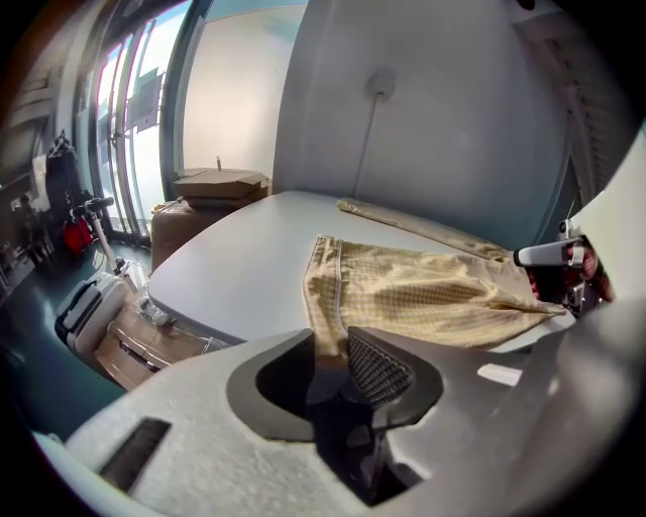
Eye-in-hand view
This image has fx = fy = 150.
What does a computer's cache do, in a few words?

Keeps frequently used data quickly accessible

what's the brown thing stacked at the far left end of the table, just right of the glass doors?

It's a cardboard box.

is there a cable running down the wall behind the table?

Yes, from the wall fitting.

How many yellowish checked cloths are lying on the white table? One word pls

One

Is it point (x=383, y=290) or point (x=263, y=305) that's closer to the camera?

Point (x=263, y=305).

Which is closer: the hem at (x=325, y=293), point (x=323, y=208)?

The hem at (x=325, y=293).

is point (x=328, y=322) closer than 20 centimetres to the camera

Yes.

